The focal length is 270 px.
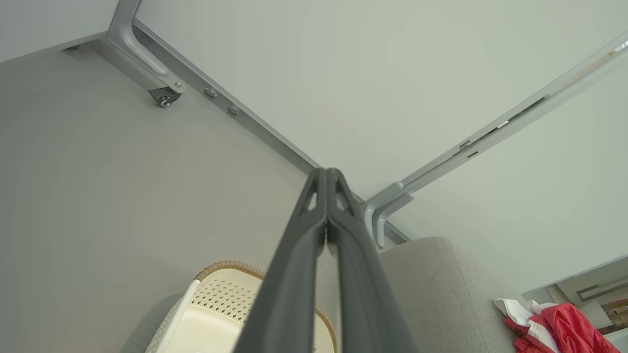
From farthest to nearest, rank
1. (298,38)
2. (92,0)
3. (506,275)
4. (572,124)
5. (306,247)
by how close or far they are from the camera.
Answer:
(506,275) > (572,124) > (298,38) > (92,0) > (306,247)

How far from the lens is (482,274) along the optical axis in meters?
0.653

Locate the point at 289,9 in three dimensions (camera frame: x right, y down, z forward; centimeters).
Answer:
(-6.0, -41.8, 64.4)

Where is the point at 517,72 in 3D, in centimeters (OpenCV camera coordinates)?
(54.9, -28.0, 68.7)

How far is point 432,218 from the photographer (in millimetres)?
1050

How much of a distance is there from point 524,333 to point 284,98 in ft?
2.637

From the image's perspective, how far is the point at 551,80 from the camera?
0.691 meters

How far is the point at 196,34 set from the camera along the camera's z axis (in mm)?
702

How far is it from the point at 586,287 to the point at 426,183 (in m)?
4.307

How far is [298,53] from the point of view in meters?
0.711

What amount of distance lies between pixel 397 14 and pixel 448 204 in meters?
0.690

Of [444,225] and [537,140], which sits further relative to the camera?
[444,225]

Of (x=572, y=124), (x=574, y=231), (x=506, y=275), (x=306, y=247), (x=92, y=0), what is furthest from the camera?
(x=506, y=275)

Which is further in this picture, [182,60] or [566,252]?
[566,252]

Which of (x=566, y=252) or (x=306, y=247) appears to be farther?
(x=566, y=252)

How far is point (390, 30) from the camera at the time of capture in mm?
655

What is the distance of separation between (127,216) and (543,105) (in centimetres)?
107.6

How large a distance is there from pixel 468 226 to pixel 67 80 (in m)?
1.320

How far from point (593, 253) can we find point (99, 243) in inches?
67.27

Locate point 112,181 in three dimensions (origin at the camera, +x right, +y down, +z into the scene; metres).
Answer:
(-0.395, 0.010, 0.523)

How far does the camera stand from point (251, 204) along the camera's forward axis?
737mm

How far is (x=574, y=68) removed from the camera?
663 millimetres

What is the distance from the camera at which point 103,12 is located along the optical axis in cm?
53.0
